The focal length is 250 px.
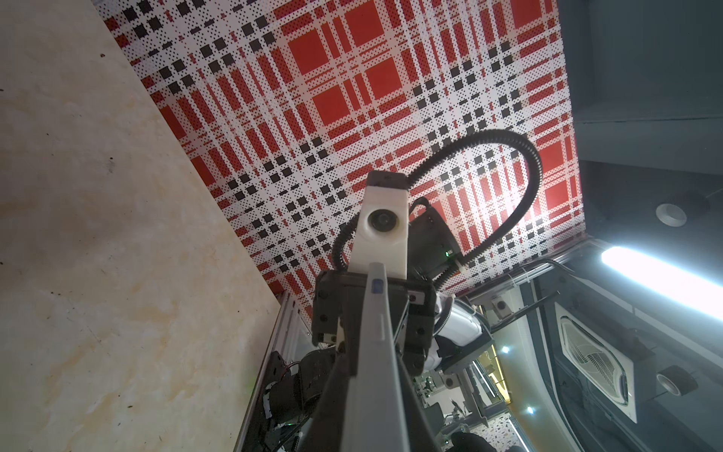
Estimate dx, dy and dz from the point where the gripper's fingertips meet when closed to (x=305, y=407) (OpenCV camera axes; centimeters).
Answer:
(-10.2, 23.6, 33.2)

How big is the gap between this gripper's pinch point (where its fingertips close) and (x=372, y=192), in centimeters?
11.3

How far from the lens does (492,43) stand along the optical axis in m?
0.616

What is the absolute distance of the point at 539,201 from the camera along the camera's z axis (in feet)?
2.484

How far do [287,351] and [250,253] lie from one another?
260 mm

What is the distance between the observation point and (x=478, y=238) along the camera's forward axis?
76.9 centimetres

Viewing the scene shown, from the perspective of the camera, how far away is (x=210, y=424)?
1.135 feet

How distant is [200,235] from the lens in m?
0.481

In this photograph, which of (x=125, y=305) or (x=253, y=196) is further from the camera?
(x=253, y=196)

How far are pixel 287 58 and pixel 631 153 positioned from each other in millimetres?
2628

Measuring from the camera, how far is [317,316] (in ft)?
0.715

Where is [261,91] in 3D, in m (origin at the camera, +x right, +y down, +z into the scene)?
(-0.242, -0.286, 0.587)

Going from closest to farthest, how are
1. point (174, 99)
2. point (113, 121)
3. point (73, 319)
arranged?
point (73, 319)
point (113, 121)
point (174, 99)

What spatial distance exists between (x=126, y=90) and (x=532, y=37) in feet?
2.867

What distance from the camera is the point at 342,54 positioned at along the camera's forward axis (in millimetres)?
585

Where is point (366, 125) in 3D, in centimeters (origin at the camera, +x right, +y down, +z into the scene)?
(0.0, -22.9, 63.5)

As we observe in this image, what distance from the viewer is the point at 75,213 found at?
292 millimetres

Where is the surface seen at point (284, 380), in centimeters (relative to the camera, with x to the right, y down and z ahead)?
(-15.0, 26.7, 46.2)

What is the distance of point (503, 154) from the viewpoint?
70.1 centimetres

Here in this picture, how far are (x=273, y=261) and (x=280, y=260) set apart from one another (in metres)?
0.021

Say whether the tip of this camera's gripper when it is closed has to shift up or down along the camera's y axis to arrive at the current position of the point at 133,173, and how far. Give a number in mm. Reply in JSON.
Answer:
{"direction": "up", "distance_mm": 124}

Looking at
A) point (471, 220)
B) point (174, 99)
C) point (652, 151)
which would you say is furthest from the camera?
point (652, 151)

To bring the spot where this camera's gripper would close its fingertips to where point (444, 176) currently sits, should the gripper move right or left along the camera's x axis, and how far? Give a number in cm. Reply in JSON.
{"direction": "right", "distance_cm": 21.3}

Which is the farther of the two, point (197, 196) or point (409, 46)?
point (409, 46)

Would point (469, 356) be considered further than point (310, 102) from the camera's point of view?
No

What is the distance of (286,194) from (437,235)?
49.1 cm
